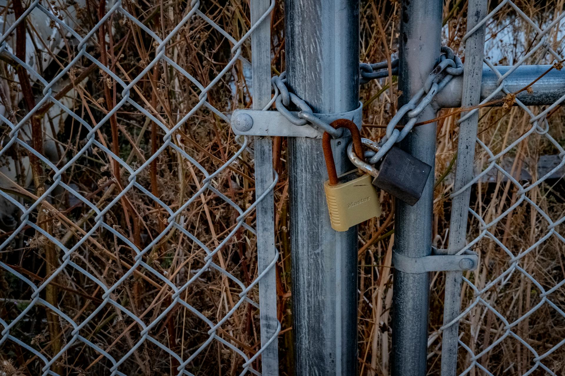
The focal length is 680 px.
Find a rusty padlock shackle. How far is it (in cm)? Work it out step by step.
Pixel: (329, 146)
Opposite edges: (329, 184), (350, 120)
Apparent span = sqrt((350 - 329)^2 + (184 - 120)^2) = 67 px
Physical span ≈ 5.6 cm
Depth = focal length * physical span / apparent span = 680 * 5.6 / 67 = 56.8 cm
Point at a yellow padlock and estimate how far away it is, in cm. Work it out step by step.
Pixel: (348, 186)
Opposite edges: (339, 119), (353, 225)
Apparent span = sqrt((353 - 339)^2 + (225 - 119)^2) = 107 px
Physical span ≈ 9.1 cm
Depth = focal length * physical span / apparent span = 680 * 9.1 / 107 = 57.8 cm
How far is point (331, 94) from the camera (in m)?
0.57
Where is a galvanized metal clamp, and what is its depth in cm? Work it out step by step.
Pixel: (284, 124)
Opposite edges: (231, 124), (360, 120)
Apparent span = sqrt((360 - 231)^2 + (124 - 120)^2) = 129 px
Physical span ≈ 11.2 cm
Depth = focal length * physical span / apparent span = 680 * 11.2 / 129 = 59.0 cm
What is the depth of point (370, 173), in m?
0.57
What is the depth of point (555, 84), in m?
0.61
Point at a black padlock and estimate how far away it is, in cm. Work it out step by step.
Pixel: (396, 172)
Opposite edges: (348, 147), (423, 186)
Apparent span = sqrt((423 - 348)^2 + (186 - 147)^2) = 85 px
Physical span ≈ 7.2 cm
Depth = focal length * physical span / apparent span = 680 * 7.2 / 85 = 57.6 cm
